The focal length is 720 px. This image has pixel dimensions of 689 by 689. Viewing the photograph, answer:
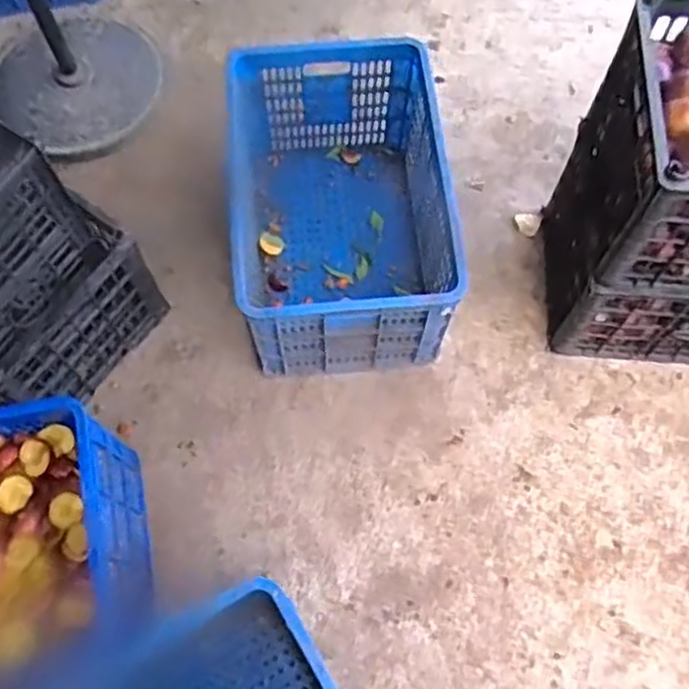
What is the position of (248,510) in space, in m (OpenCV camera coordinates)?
(-0.175, 0.304, 1.310)

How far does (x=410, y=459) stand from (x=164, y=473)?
18.00 inches

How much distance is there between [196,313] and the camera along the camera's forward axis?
143.8cm

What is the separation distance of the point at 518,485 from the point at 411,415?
23.8 cm

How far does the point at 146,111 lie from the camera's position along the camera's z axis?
1.728 meters

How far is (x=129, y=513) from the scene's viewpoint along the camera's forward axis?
3.721 feet

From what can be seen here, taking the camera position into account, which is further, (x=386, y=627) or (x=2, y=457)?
(x=386, y=627)

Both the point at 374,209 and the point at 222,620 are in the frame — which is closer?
the point at 222,620

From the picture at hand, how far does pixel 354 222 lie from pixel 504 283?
1.137ft

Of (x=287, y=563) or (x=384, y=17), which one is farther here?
(x=384, y=17)

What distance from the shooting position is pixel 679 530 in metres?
1.306

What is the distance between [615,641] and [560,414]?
41.2cm

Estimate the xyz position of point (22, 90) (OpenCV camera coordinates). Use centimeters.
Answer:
(-78.1, -61.6, 173.4)

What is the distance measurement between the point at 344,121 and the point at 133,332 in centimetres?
62.9

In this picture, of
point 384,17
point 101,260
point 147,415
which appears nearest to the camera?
point 101,260

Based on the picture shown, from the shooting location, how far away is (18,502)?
1.059 m

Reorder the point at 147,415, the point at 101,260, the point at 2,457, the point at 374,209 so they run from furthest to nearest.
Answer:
the point at 374,209 → the point at 147,415 → the point at 101,260 → the point at 2,457

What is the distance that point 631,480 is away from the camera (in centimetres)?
134.5

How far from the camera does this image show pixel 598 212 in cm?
121.7

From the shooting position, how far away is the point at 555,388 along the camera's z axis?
140.4 cm

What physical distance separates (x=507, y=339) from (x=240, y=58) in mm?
755

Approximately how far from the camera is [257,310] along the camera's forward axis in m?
1.143

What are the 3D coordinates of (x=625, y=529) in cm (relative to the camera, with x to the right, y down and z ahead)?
(51.4, 33.8, 131.0)
